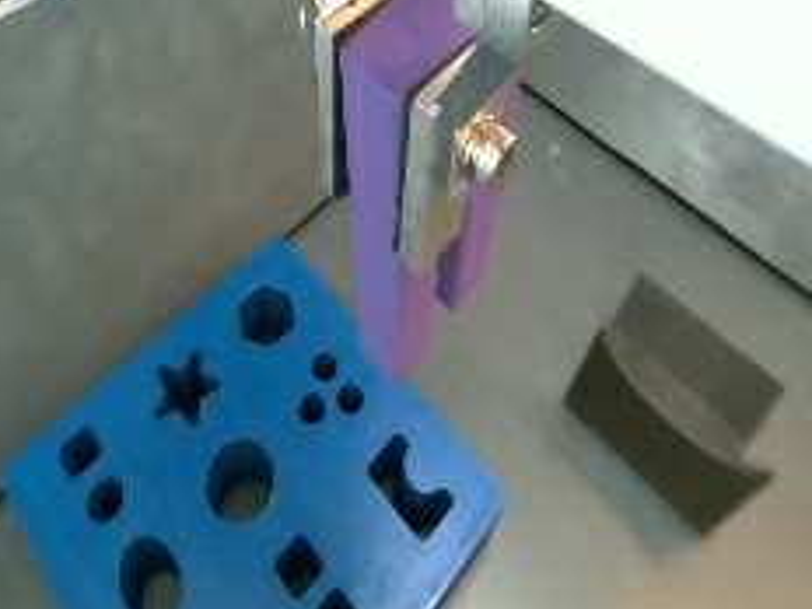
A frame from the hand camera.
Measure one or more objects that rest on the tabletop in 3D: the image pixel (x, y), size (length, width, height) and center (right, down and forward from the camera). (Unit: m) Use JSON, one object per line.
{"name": "dark gray curved block", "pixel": [680, 404], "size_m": [0.118, 0.108, 0.065], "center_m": [0.204, 0.047, 0.430]}

